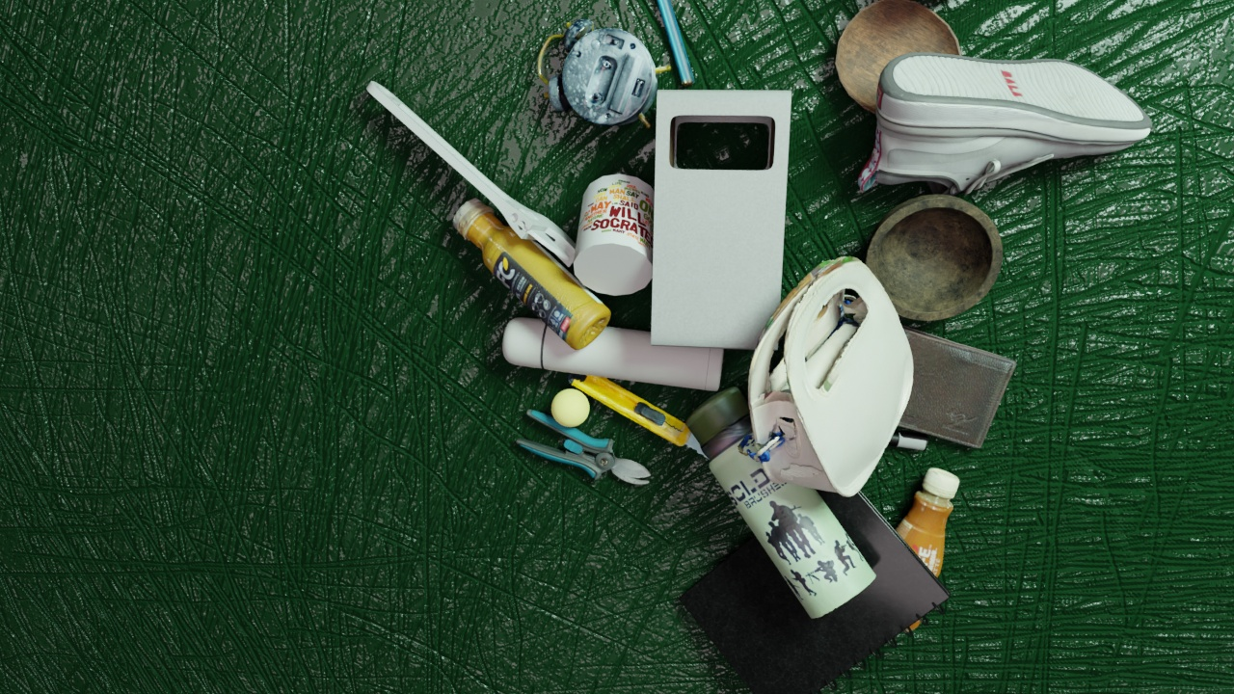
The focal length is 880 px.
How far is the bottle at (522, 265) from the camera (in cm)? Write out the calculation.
Edges: (458, 207), (599, 335)
True span across the view: about 18.9 cm
Span in the image = sqrt((599 - 458)^2 + (335 - 207)^2) = 190 px
Distance = focal length * true span / span in the image = 880 * 18.9 / 190 = 87.5 cm
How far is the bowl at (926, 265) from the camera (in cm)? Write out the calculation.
Edges: (865, 257), (1003, 257)
True span across the view: about 13.1 cm
Span in the image = 1003 - 865 = 138 px
Distance = focal length * true span / span in the image = 880 * 13.1 / 138 = 83.5 cm
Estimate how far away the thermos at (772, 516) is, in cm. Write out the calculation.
Edges: (707, 399), (849, 601)
True span across the view: about 24.4 cm
Span in the image = sqrt((849 - 707)^2 + (601 - 399)^2) = 247 px
Distance = focal length * true span / span in the image = 880 * 24.4 / 247 = 86.9 cm
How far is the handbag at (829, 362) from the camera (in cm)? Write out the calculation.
Edges: (844, 256), (846, 497)
True span across the view: about 21.9 cm
Span in the image = sqrt((846 - 844)^2 + (497 - 256)^2) = 241 px
Distance = focal length * true span / span in the image = 880 * 21.9 / 241 = 80.0 cm
